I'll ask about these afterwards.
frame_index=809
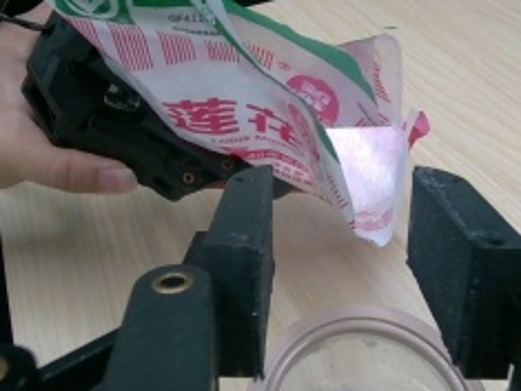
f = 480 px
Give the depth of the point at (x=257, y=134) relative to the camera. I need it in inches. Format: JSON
{"result_in": 7.2}

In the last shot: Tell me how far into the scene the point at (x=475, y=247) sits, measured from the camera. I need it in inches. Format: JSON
{"result_in": 2.8}

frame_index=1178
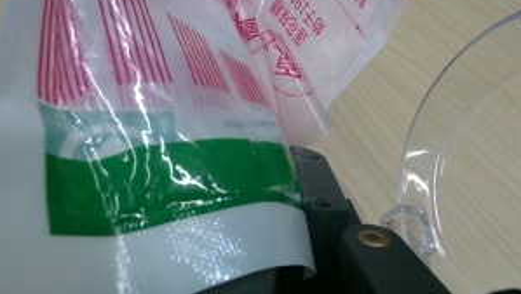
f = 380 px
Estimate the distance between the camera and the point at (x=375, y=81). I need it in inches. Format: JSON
{"result_in": 12.9}

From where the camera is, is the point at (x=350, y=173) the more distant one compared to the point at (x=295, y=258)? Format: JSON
{"result": true}

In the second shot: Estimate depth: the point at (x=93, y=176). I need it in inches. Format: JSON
{"result_in": 2.8}

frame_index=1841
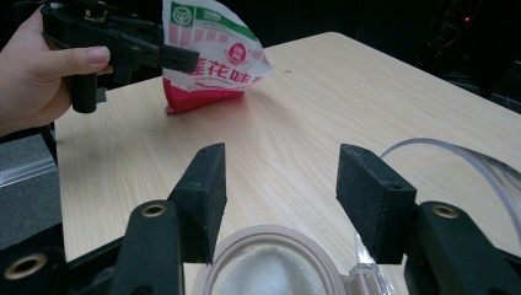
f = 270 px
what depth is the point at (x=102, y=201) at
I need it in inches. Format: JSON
{"result_in": 11.2}

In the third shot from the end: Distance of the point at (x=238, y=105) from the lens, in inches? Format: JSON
{"result_in": 6.8}

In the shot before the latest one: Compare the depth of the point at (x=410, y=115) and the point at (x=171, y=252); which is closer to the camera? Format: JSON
{"result": "point at (x=171, y=252)"}

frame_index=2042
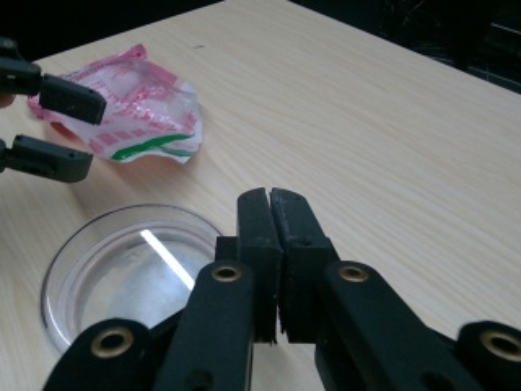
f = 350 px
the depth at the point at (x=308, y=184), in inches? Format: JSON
{"result_in": 12.4}

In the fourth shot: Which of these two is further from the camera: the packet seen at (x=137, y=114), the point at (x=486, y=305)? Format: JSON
{"result": "packet seen at (x=137, y=114)"}

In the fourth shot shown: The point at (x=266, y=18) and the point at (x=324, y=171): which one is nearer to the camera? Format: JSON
{"result": "point at (x=324, y=171)"}

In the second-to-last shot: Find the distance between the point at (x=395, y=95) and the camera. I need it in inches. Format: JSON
{"result_in": 17.0}

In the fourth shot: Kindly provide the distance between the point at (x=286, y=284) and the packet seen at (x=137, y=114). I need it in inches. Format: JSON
{"result_in": 10.8}

